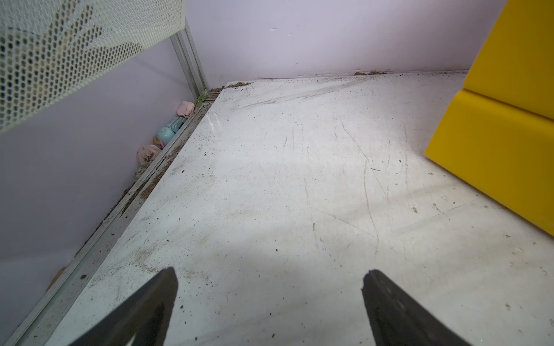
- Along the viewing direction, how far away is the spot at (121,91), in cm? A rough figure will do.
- That's 30 centimetres.
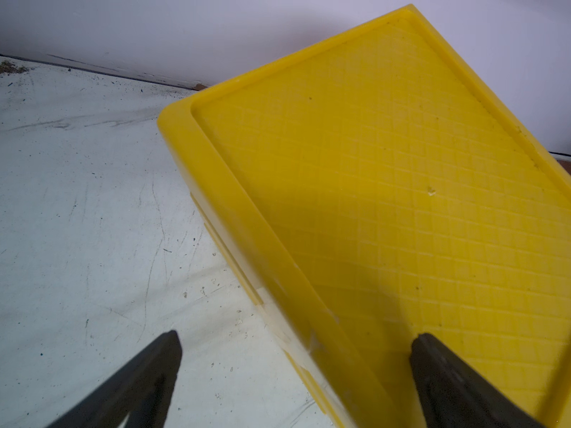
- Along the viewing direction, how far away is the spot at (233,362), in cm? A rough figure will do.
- That's 28 centimetres.
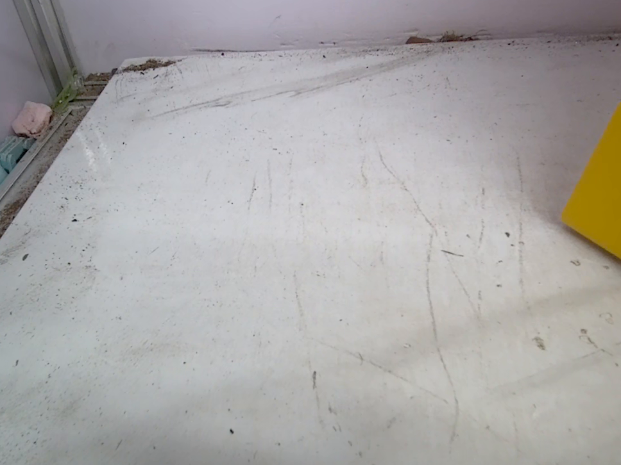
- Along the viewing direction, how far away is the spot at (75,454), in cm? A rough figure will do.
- That's 16 centimetres.
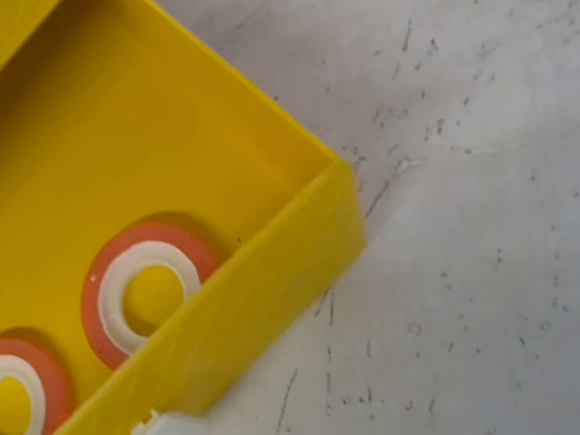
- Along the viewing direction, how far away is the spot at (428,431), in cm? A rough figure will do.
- That's 18 centimetres.
